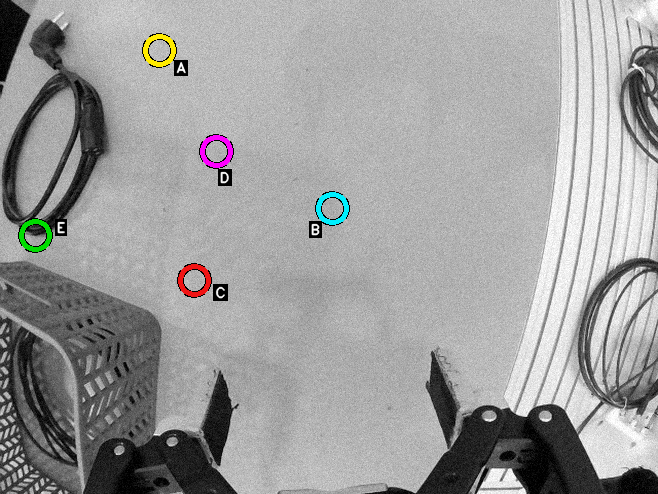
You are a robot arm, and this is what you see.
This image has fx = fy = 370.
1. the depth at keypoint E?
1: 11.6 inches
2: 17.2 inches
1
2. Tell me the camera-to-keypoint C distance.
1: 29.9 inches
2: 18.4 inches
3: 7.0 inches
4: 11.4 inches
4
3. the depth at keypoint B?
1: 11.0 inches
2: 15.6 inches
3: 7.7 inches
1
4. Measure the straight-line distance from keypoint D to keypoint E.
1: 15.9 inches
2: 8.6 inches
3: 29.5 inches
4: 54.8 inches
2
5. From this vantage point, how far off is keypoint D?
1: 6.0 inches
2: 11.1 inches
2
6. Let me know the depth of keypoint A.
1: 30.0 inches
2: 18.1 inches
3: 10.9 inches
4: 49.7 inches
3
